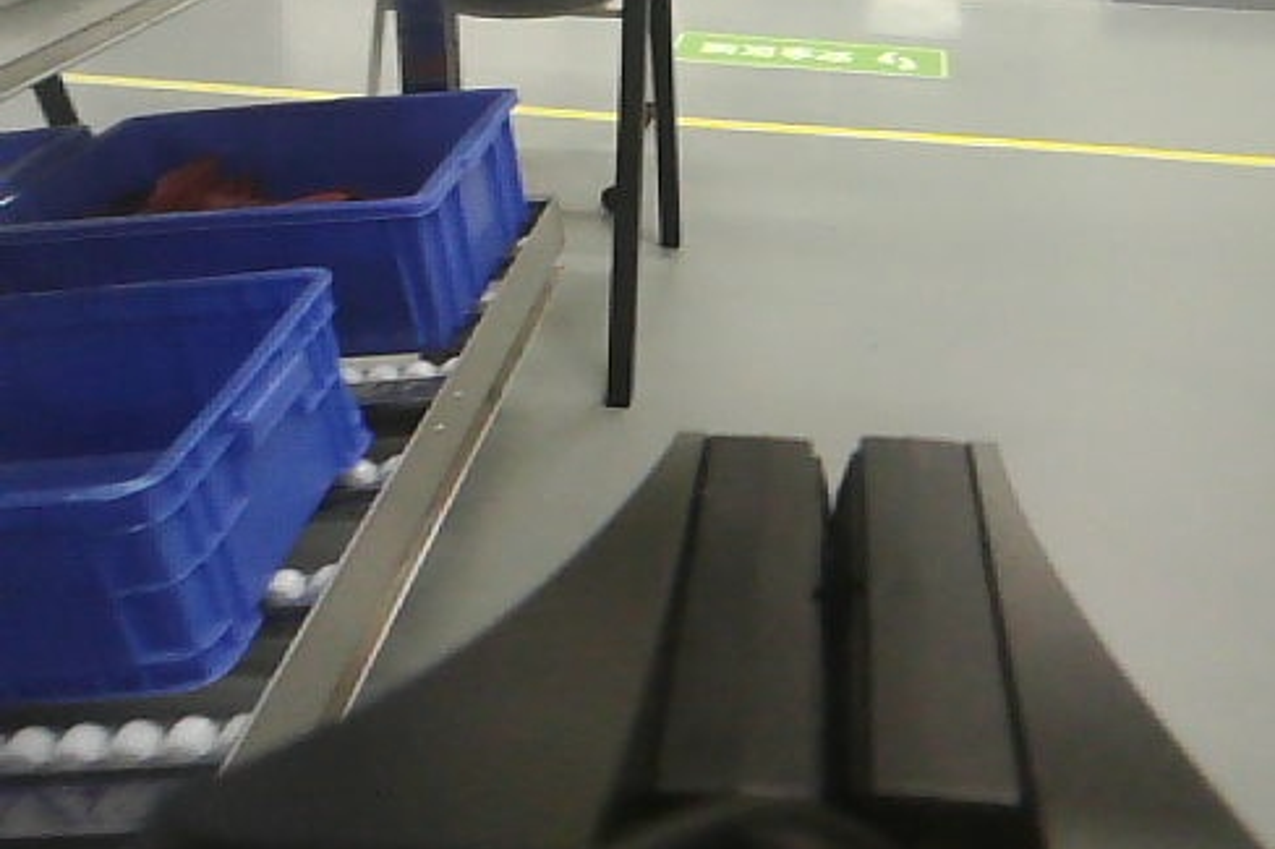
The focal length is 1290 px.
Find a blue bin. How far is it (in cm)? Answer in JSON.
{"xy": [184, 450], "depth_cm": 81.5}
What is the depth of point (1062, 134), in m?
3.131
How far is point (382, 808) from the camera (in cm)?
6.4
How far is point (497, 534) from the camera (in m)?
1.646
